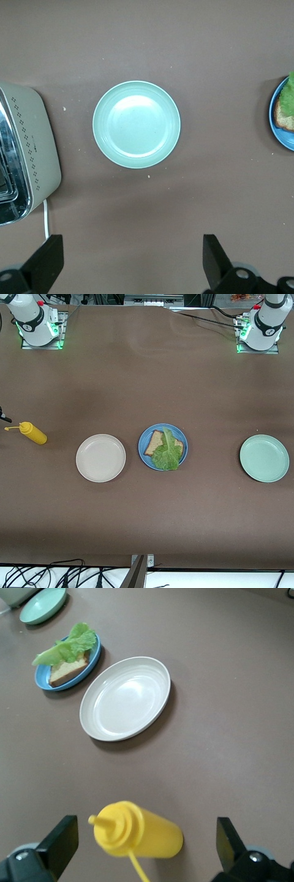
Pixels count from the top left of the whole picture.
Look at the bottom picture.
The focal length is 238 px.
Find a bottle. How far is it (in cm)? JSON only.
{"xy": [136, 830], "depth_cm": 20.5}
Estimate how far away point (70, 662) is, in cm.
59.0
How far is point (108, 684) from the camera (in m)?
0.514
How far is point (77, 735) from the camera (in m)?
0.492
